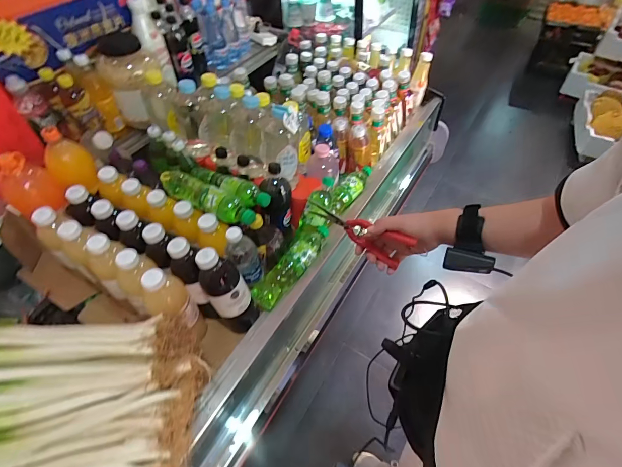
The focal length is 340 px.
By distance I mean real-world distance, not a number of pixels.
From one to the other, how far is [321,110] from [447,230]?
67.6 centimetres

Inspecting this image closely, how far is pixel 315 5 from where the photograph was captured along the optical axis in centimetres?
160.8

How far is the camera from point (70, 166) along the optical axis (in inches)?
33.31

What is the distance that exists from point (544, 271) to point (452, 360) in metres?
0.141

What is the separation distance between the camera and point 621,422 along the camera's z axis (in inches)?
7.16

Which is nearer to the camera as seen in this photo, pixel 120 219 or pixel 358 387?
pixel 120 219

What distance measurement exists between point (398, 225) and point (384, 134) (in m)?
0.636

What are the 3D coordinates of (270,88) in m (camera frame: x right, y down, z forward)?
(-0.150, -0.538, 1.264)

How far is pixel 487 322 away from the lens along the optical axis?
0.335m

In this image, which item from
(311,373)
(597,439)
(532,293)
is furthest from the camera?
(311,373)

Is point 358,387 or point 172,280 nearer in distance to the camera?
point 172,280

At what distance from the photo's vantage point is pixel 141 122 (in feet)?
3.757

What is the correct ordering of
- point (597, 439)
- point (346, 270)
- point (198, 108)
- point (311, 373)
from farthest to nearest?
1. point (311, 373)
2. point (346, 270)
3. point (198, 108)
4. point (597, 439)

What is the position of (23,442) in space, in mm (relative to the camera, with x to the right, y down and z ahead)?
(-477, 346, 565)

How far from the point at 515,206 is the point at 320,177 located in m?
0.571

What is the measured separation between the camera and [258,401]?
861 millimetres

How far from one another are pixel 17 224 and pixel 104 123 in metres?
0.385

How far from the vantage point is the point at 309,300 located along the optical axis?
3.256 ft

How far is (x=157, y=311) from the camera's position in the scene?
2.202 ft

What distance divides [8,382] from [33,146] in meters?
0.678

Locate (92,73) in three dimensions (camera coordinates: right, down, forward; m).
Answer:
(-0.623, -0.457, 0.972)

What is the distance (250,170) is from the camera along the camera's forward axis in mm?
962

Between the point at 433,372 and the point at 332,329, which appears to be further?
the point at 332,329
